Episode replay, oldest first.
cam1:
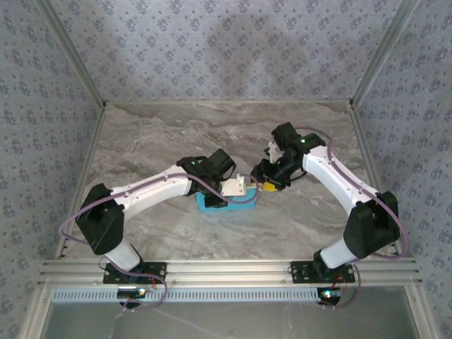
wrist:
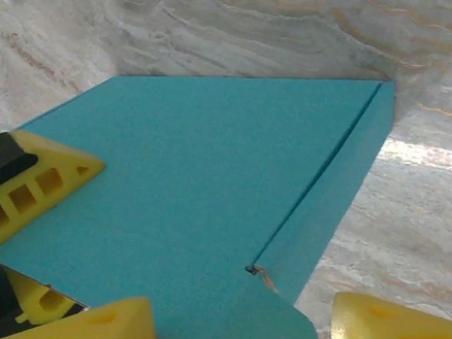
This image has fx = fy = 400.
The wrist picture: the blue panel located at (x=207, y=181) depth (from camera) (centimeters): 15
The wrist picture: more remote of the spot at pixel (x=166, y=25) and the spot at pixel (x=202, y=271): spot at pixel (x=166, y=25)
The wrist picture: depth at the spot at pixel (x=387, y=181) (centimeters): 22
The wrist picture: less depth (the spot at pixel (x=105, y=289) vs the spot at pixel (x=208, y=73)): spot at pixel (x=105, y=289)
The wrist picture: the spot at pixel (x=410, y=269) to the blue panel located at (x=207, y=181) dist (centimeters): 15
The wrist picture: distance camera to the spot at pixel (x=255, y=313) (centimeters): 10
